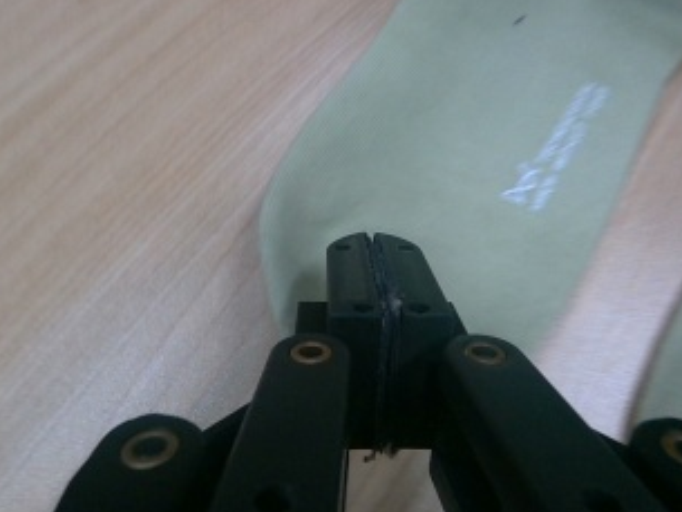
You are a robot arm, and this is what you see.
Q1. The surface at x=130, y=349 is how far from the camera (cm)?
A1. About 11.7 cm.

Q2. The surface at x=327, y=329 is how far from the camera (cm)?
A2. About 8.0 cm.

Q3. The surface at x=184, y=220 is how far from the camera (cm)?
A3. About 12.9 cm.

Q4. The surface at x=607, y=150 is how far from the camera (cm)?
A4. About 13.3 cm.

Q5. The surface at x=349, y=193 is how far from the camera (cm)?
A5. About 12.8 cm.

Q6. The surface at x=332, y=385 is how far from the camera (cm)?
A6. About 6.5 cm.

